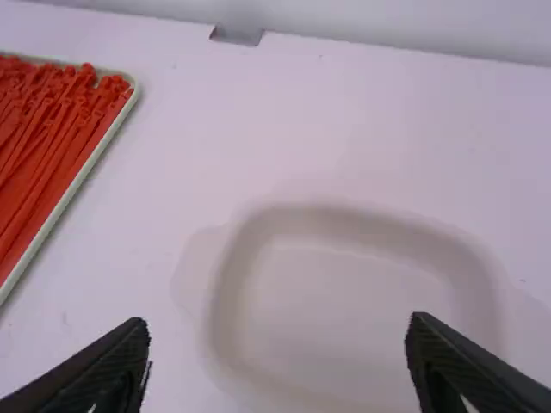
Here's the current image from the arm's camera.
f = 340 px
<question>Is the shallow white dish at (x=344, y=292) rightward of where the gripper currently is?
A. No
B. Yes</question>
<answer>B. Yes</answer>
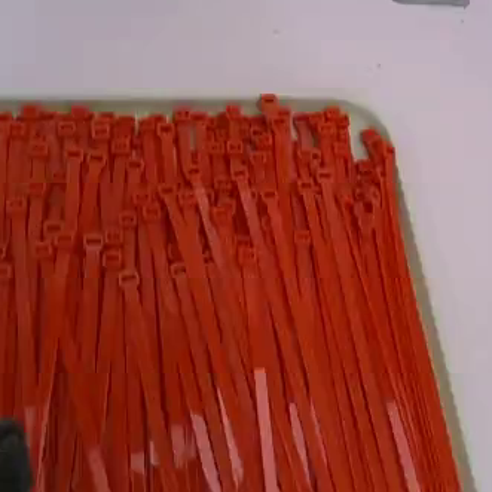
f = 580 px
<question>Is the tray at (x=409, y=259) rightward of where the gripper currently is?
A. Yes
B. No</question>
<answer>A. Yes</answer>
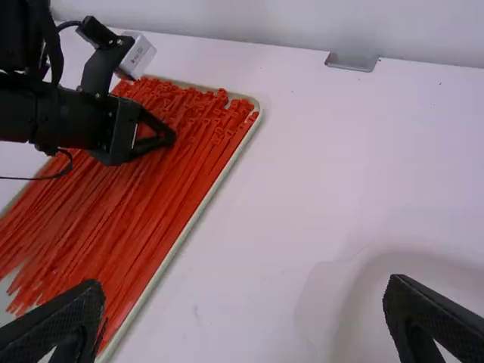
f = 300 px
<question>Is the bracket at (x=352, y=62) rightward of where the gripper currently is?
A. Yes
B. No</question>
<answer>A. Yes</answer>
